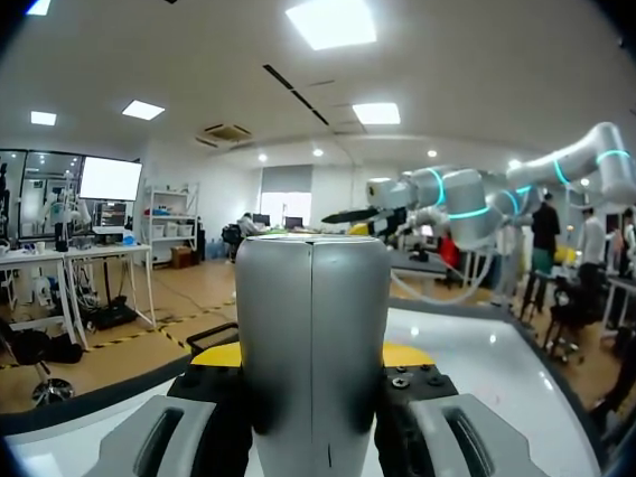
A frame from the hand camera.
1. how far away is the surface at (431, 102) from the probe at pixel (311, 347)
326.6 centimetres
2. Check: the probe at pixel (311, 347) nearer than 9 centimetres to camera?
yes
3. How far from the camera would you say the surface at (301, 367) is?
6.5 centimetres
